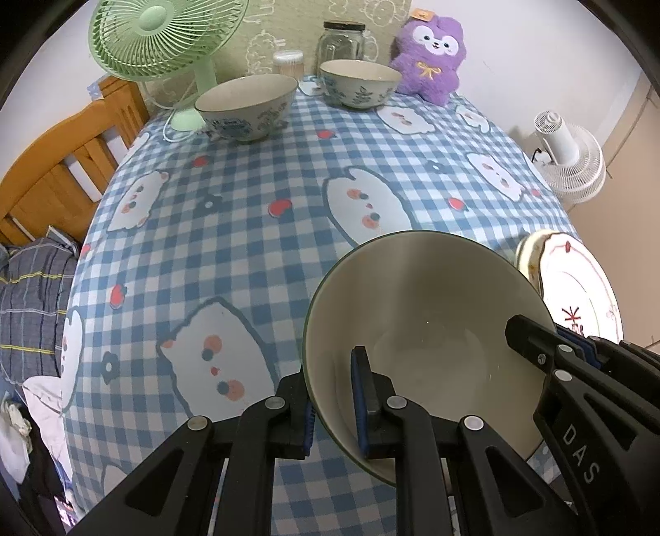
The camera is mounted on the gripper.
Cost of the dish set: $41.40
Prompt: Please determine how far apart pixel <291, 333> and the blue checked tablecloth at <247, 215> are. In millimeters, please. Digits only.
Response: 121

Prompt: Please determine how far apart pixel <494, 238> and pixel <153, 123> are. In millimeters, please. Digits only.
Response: 583

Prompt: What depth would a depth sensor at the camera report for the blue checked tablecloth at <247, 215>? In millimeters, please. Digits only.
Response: 220

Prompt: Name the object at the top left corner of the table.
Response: It is a light green electric fan.

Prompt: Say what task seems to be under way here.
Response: The gripper seems to be picking up or moving a large bowl, perhaps to put it with the other dishes on the table.

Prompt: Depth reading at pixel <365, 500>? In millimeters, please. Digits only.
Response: 128

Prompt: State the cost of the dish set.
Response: $41.40

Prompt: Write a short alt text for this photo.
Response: A robotic gripper holds a large pale bowl over a table with a blue checked cloth, with other bowls, plates, fans and a purple plush toy around it.

